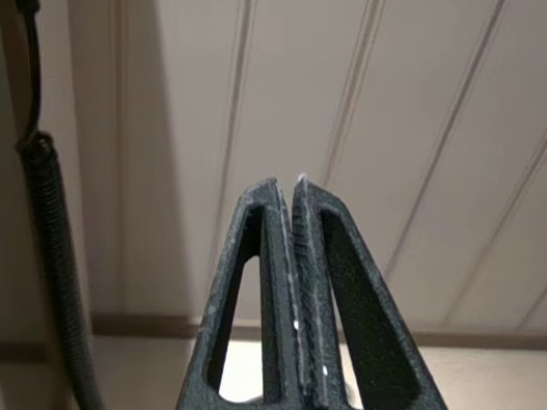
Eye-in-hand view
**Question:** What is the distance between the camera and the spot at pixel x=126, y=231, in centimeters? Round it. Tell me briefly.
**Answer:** The spot at pixel x=126, y=231 lies at roughly 88 cm from the camera.

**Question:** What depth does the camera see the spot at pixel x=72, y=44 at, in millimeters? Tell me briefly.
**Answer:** Relative to the camera, the spot at pixel x=72, y=44 sits at a depth of 667 mm.

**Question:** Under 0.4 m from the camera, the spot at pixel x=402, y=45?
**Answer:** no

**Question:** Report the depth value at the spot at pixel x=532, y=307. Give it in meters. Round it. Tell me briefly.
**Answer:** The spot at pixel x=532, y=307 lies at roughly 1.04 m from the camera.

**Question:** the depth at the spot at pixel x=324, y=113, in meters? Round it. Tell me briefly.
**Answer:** In camera coordinates, the spot at pixel x=324, y=113 has a depth of 0.76 m.

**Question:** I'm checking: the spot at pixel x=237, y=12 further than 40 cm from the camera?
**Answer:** yes

